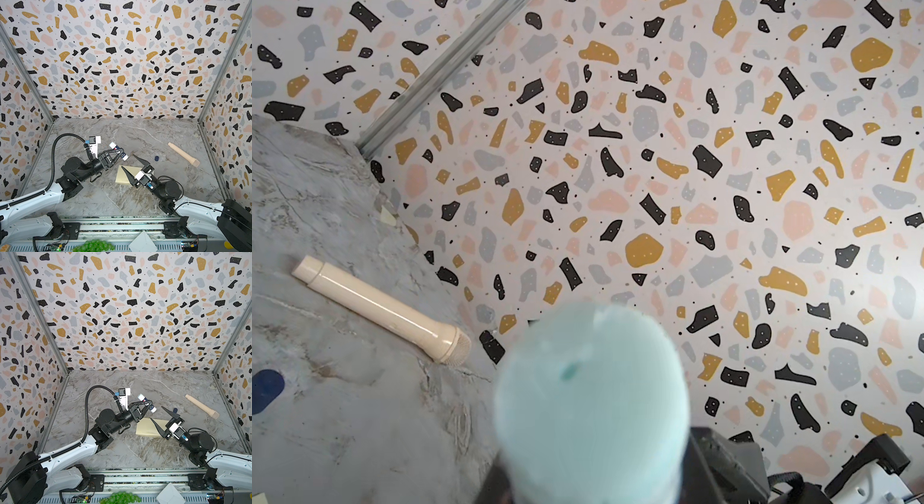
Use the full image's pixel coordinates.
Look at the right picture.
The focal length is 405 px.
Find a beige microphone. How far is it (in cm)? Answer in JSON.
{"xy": [380, 300], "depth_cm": 50.3}
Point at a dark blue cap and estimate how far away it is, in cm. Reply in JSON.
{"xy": [258, 391], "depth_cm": 33.5}
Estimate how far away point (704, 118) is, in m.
0.722
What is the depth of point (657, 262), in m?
0.715
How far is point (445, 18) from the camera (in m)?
0.711
